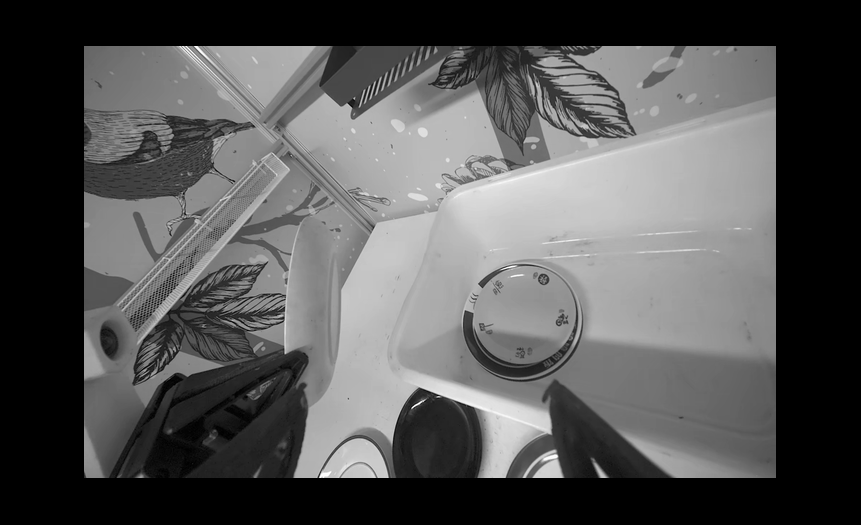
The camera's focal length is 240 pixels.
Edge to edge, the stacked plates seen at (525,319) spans 17.3 centimetres.
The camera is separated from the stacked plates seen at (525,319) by 37.9 centimetres.
